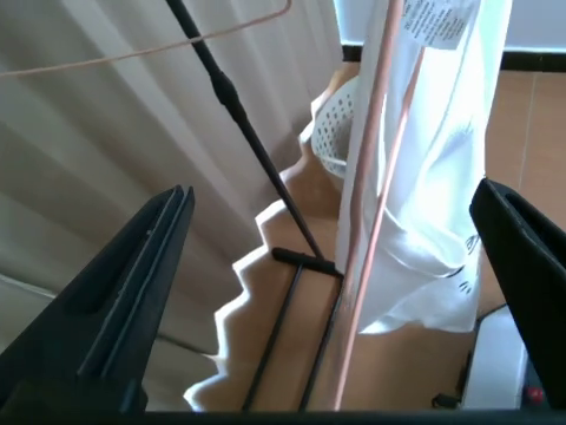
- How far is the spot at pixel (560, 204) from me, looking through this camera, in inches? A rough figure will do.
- Its depth is about 45 inches.
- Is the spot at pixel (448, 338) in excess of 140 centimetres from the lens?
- nope
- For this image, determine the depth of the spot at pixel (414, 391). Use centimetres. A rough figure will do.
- Close to 104 centimetres.
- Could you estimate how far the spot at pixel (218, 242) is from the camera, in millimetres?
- I'd estimate 1116 millimetres.
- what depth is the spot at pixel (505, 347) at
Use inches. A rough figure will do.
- 31 inches from the camera.
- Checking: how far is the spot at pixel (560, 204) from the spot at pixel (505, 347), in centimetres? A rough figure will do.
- Approximately 61 centimetres.
